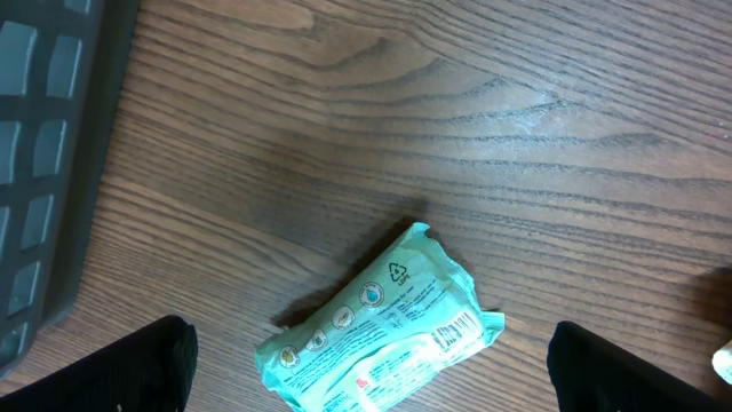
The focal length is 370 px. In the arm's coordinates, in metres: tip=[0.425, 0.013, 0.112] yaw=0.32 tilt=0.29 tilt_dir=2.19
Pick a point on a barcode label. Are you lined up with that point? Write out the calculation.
Barcode label: at (459, 332)
Spot straight below the gripper: (385, 229)
Error right in the picture ~ 0.041 m
Error up in the picture ~ -0.051 m
Picture right, in the arm's axes = (cos(yaw), sin(yaw)) = (cos(0.32), sin(0.32)) = (0.949, 0.315)
Picture up, in the arm's axes = (-sin(yaw), cos(yaw)) = (-0.315, 0.949)
Move = error right * picture right + error up * picture up = 0.041 * (0.949, 0.315) + (-0.051) * (-0.315, 0.949) = (0.055, -0.035) m
New position = tip + move = (0.425, 0.013) + (0.055, -0.035) = (0.480, -0.022) m
Length of the move = sqrt(0.055**2 + (-0.035)**2) = 0.065 m
Lined up (within 0.02 m)? 0.065 >= 0.02, so no
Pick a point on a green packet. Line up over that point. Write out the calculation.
Green packet: at (403, 324)
Spot straight below the gripper: (385, 229)
Error right in the picture ~ 0.011 m
Error up in the picture ~ -0.045 m
Picture right, in the arm's axes = (cos(yaw), sin(yaw)) = (cos(0.32), sin(0.32)) = (0.949, 0.315)
Picture up, in the arm's axes = (-sin(yaw), cos(yaw)) = (-0.315, 0.949)
Move = error right * picture right + error up * picture up = 0.011 * (0.949, 0.315) + (-0.045) * (-0.315, 0.949) = (0.025, -0.039) m
New position = tip + move = (0.425, 0.013) + (0.025, -0.039) = (0.450, -0.026) m
Length of the move = sqrt(0.025**2 + (-0.039)**2) = 0.046 m
Lined up before moving (within 0.02 m)? 0.046 >= 0.02, so no
